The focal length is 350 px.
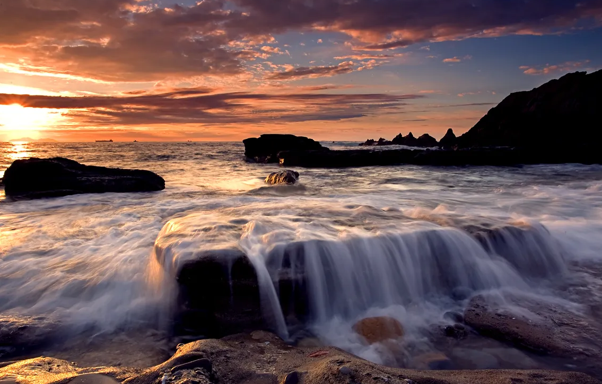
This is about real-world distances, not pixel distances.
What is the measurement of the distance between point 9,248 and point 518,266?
790 cm

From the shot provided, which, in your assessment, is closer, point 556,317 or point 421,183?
point 556,317

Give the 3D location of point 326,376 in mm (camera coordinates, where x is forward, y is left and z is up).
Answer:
(2334, -176, -1233)

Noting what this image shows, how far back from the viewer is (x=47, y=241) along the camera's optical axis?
6280 millimetres

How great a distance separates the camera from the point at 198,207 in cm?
867

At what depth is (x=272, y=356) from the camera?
2922mm

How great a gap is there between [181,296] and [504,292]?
396 cm

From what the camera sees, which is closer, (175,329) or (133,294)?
(175,329)

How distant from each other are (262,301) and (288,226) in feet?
6.30

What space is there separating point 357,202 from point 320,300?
5.53m

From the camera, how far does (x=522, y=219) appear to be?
6.57 metres

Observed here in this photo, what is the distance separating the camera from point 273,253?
438 cm

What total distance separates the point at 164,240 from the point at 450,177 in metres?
14.9

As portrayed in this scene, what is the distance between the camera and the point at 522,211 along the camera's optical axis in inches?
345

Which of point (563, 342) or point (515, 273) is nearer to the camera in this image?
point (563, 342)

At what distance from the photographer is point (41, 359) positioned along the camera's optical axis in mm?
2885

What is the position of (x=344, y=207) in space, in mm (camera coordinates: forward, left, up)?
(7510, -942, -338)

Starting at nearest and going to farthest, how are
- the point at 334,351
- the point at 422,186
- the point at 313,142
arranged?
1. the point at 334,351
2. the point at 422,186
3. the point at 313,142

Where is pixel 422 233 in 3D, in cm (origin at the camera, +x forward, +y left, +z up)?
(513, -181, -61)

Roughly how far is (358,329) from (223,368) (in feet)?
5.23

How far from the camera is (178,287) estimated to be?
12.9 feet

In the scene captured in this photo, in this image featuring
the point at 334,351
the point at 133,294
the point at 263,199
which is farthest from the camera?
the point at 263,199

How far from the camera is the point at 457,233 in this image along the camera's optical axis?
204 inches
